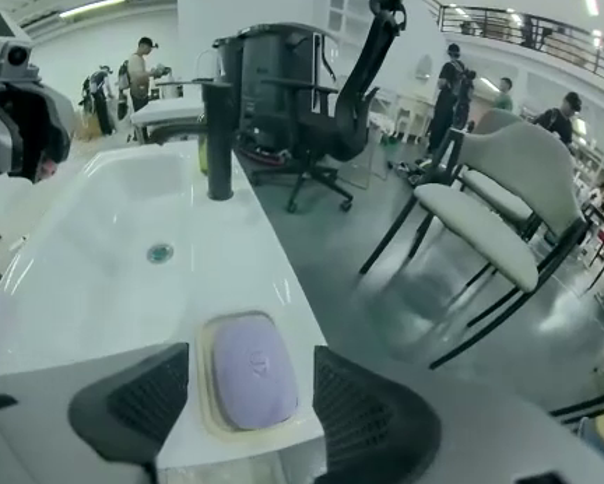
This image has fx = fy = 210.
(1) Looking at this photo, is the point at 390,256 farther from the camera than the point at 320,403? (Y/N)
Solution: Y
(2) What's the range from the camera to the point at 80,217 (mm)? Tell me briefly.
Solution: Depth: 260 millimeters.
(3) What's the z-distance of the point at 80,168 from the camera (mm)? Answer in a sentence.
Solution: The depth is 329 millimeters.
